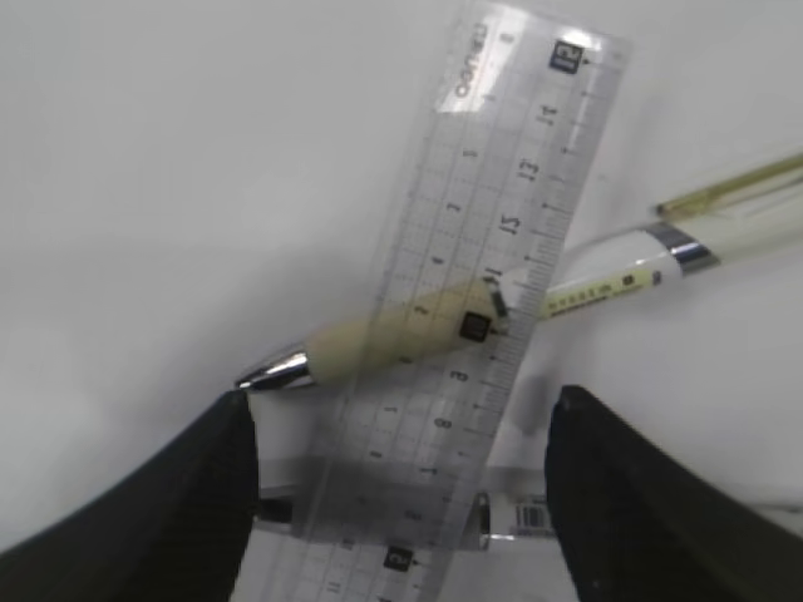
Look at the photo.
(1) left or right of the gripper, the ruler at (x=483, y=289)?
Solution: right
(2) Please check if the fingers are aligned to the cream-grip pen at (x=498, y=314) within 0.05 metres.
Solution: yep
